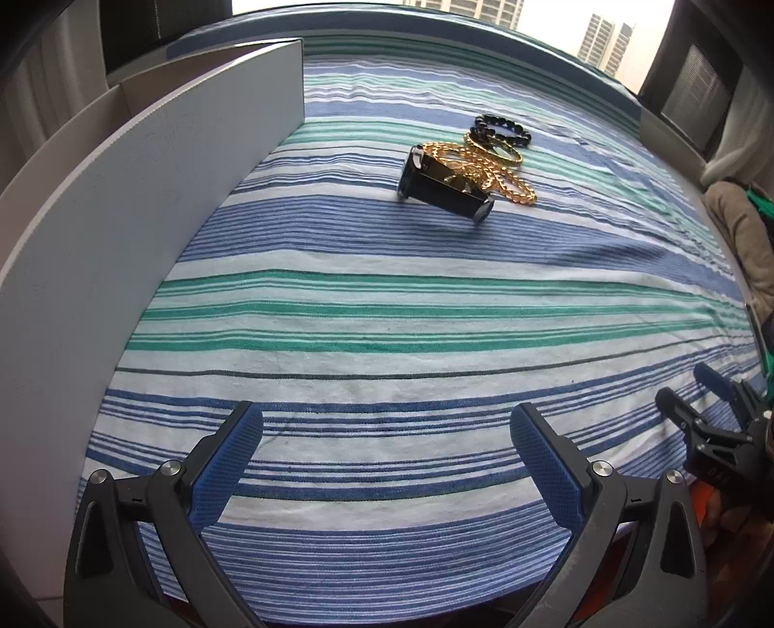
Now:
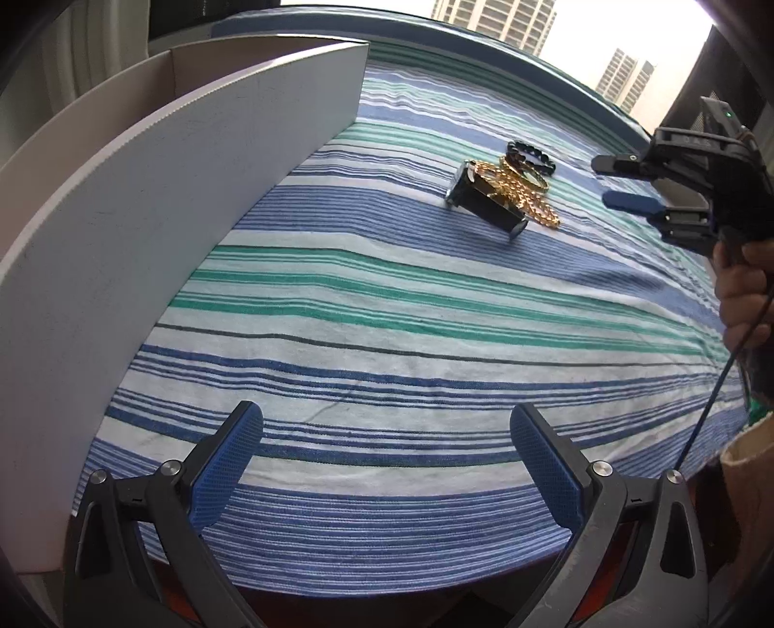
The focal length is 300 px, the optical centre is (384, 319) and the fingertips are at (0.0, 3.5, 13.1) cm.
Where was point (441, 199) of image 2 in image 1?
[392, 191]
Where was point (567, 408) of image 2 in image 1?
[549, 419]
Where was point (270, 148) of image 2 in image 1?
[207, 168]
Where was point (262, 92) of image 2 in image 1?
[192, 111]
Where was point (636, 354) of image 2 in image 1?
[636, 339]
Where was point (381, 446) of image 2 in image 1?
[324, 479]
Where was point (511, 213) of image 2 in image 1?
[471, 196]
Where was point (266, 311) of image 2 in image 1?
[204, 347]
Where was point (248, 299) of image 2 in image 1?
[190, 335]
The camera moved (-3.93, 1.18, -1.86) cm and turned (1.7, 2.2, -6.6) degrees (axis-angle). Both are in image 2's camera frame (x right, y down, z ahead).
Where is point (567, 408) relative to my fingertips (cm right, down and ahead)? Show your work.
Same point in image 1: (549, 419)
Lens distortion: too large to triangulate
Depth by eye ≈ 16.2 cm
Right of the camera ≈ 11.9 cm
Down from the camera ≈ 5.8 cm
From the fingertips = (right, down, depth) - fingertips = (11.9, 5.8, 16.2) - (0.0, 3.5, 13.1) = (11.9, 2.3, 3.1) cm
Between the fingers? no
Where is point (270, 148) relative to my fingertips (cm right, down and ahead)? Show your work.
Same point in image 1: (207, 168)
Lens distortion: too large to triangulate
Depth by eye ≈ 17.4 cm
Right of the camera ≈ -8.0 cm
Down from the camera ≈ -12.0 cm
From the fingertips = (right, down, depth) - fingertips = (-8.0, -12.0, 17.4) - (0.0, 3.5, 13.1) = (-8.0, -15.5, 4.3) cm
Between the fingers? no
